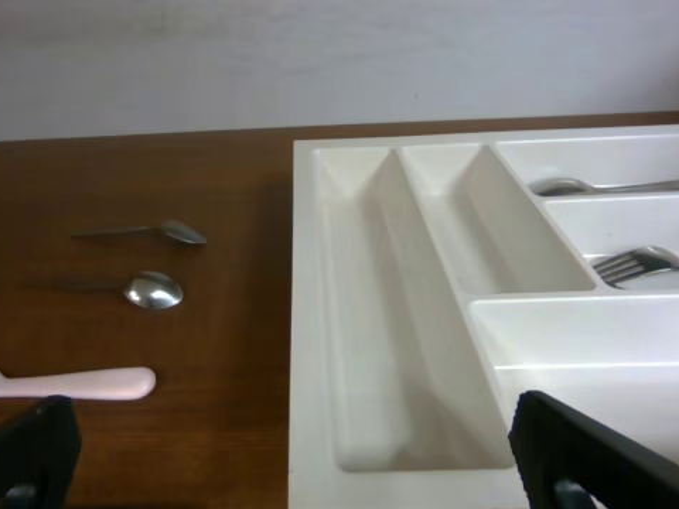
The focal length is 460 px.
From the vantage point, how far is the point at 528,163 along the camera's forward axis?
0.43 metres

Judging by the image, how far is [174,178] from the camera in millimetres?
470

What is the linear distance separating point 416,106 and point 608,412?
412 mm

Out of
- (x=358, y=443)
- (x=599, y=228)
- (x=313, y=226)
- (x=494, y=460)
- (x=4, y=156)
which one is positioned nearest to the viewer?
(x=494, y=460)

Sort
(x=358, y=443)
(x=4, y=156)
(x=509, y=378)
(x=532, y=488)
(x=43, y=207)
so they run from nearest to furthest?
(x=532, y=488) < (x=358, y=443) < (x=509, y=378) < (x=43, y=207) < (x=4, y=156)

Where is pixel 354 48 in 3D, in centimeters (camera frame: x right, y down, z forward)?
(1.6, -23.5, 52.7)

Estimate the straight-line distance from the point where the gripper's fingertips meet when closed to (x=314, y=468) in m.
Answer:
0.10

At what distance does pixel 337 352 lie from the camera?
28.9cm

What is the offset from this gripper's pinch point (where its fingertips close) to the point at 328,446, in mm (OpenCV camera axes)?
(5, 43, 89)

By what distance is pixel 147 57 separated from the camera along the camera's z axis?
512 mm

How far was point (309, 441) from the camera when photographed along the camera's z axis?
0.18 metres

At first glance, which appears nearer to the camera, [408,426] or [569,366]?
[408,426]

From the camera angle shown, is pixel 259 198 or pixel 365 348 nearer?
pixel 365 348

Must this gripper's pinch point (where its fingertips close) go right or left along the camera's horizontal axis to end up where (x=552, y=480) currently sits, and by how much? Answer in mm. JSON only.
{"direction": "right", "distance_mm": 48}

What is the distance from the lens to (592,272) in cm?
27.9

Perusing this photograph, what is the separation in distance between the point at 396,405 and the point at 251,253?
17.4 centimetres

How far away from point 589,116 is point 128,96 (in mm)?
565

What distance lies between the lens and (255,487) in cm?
22.2

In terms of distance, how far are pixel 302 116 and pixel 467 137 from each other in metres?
0.22

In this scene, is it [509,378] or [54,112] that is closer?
[509,378]

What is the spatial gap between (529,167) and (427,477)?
0.33 metres

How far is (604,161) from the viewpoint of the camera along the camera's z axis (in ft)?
1.43

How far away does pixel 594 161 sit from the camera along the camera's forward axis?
436mm

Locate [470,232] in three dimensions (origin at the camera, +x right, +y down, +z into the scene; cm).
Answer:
(10.8, -1.8, 39.4)

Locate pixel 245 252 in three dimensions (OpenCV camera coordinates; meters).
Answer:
(-0.078, -0.002, 0.372)

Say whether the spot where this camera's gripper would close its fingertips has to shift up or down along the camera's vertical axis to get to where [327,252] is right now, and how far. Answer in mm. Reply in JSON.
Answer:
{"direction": "up", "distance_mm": 36}

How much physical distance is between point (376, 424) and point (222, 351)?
0.350 feet
